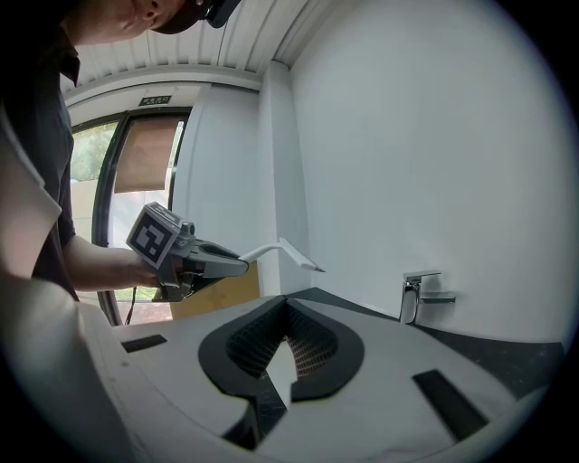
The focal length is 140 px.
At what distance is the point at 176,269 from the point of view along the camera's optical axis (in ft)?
0.54

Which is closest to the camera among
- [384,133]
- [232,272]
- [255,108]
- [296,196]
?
[232,272]

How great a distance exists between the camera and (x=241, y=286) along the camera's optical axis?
871 mm

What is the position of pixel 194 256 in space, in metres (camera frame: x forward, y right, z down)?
(0.182, -0.145, 0.039)

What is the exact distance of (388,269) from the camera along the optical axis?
0.39 meters

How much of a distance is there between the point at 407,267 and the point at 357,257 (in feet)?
0.62

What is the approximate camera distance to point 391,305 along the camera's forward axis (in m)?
0.37

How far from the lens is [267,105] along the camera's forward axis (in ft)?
2.72

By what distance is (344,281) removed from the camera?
560 millimetres

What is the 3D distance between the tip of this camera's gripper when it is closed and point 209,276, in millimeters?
151

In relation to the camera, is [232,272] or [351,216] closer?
[232,272]

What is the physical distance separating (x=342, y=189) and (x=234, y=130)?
111.2cm

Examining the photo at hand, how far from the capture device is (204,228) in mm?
887

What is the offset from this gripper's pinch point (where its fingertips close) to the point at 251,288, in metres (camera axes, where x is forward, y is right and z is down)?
(0.793, -0.260, 0.358)

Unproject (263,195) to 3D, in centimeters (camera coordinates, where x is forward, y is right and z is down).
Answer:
(88.0, -17.4, -23.0)

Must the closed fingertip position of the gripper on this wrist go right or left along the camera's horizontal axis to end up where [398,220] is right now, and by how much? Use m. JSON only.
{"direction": "right", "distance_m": 0.342}

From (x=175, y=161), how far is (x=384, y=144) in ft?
6.36

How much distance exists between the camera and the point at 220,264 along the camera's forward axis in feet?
0.65

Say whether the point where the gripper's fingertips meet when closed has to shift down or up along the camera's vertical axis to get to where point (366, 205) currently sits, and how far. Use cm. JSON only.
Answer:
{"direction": "up", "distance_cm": 14.3}

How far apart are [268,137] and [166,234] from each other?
35.44 inches

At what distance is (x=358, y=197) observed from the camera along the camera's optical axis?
483 mm

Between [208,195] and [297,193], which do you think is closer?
[297,193]

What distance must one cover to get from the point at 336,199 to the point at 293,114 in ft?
2.46

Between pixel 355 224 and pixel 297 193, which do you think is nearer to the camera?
pixel 355 224

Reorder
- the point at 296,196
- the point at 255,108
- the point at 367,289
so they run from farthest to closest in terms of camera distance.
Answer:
1. the point at 255,108
2. the point at 296,196
3. the point at 367,289

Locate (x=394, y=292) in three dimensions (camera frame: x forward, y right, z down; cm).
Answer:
(36.4, 34.7, 20.5)

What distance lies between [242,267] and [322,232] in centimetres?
51.5
